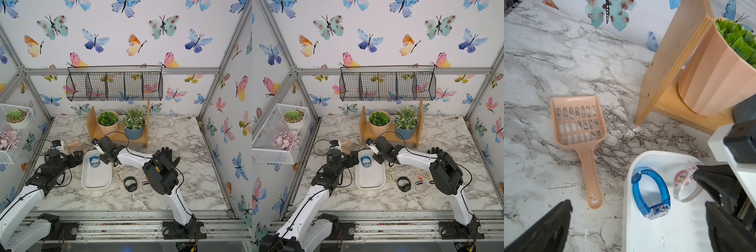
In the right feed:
Should the end effector go left or right so it's aligned with the peach slotted plastic scoop located at x=577, y=122? Return JSON.
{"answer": "left"}
How much farther forward along the approach axis is the peach slotted plastic scoop located at x=577, y=122 than the fingertips, in cm? Round it. Return JSON.
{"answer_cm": 19}
